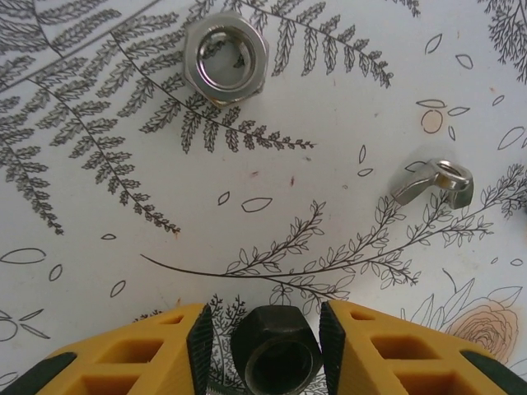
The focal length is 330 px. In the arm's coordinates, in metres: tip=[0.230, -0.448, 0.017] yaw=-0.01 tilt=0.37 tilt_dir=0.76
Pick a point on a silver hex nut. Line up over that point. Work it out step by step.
Silver hex nut: at (225, 59)
Going straight down, the gripper lands at: (266, 318)
Gap right in the picture ~ -0.009 m
Gap up in the picture ~ 0.071 m
Picture right, in the arm's axes = (cos(yaw), sin(yaw)) = (cos(-0.01), sin(-0.01)) = (1.000, -0.010)
Picture up, in the arm's axes = (-sin(yaw), cos(yaw)) = (0.010, 1.000)
Move = gap right * picture right + gap up * picture up = -0.009 * (1.000, -0.010) + 0.071 * (0.010, 1.000) = (-0.008, 0.071) m
Target = tip + move = (0.230, -0.448) + (-0.008, 0.071) = (0.222, -0.377) m
Distance to move = sqrt((-0.008)**2 + 0.071**2) = 0.071 m
Already lined up (within 0.02 m)? 0.071 >= 0.02, so no
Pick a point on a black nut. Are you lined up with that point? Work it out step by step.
Black nut: at (277, 352)
Going straight down, the gripper lands at: (266, 318)
Gap right in the picture ~ 0.003 m
Gap up in the picture ~ -0.012 m
Picture right, in the arm's axes = (cos(yaw), sin(yaw)) = (cos(-0.01), sin(-0.01)) = (1.000, -0.010)
Picture up, in the arm's axes = (-sin(yaw), cos(yaw)) = (0.010, 1.000)
Move = gap right * picture right + gap up * picture up = 0.003 * (1.000, -0.010) + (-0.012) * (0.010, 1.000) = (0.003, -0.012) m
Target = tip + move = (0.230, -0.448) + (0.003, -0.012) = (0.233, -0.460) m
Distance to move = sqrt(0.003**2 + (-0.012)**2) = 0.012 m
Lined up (within 0.02 m)? 0.012 < 0.02, so yes
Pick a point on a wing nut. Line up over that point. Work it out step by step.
Wing nut: at (434, 183)
Going straight down, the gripper lands at: (266, 318)
Gap right in the picture ~ 0.049 m
Gap up in the picture ~ 0.037 m
Picture right, in the arm's axes = (cos(yaw), sin(yaw)) = (cos(-0.01), sin(-0.01)) = (1.000, -0.010)
Picture up, in the arm's axes = (-sin(yaw), cos(yaw)) = (0.010, 1.000)
Move = gap right * picture right + gap up * picture up = 0.049 * (1.000, -0.010) + 0.037 * (0.010, 1.000) = (0.049, 0.037) m
Target = tip + move = (0.230, -0.448) + (0.049, 0.037) = (0.279, -0.411) m
Distance to move = sqrt(0.049**2 + 0.037**2) = 0.061 m
Already lined up (within 0.02 m)? 0.061 >= 0.02, so no
